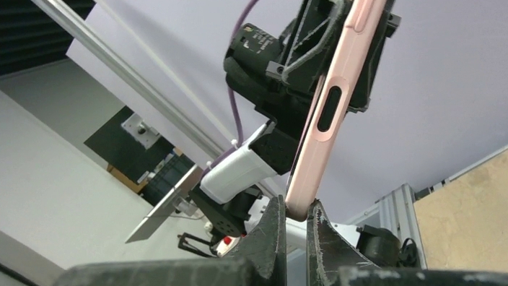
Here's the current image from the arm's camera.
To line up with the pink phone case at pixel column 334, row 87, the gripper must shift right.
The pink phone case at pixel column 334, row 87 lies ahead of the gripper tips, along the gripper axis, by 27 millimeters.
